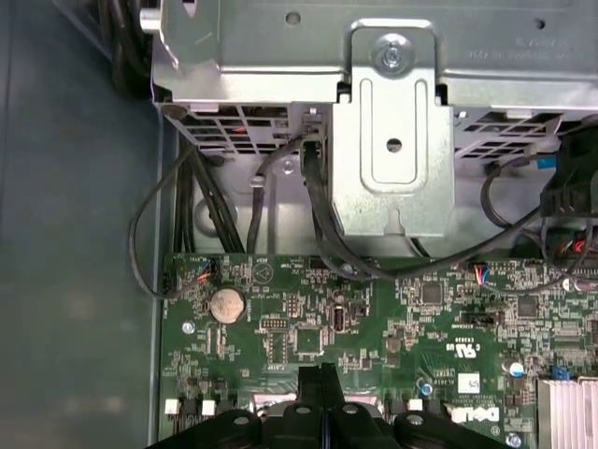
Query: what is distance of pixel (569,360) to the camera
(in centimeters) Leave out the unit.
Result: 22.1
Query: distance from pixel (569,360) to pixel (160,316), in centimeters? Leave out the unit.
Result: 24.7
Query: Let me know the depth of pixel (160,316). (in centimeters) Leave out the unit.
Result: 22.2
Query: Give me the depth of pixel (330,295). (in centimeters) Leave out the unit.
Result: 22.3
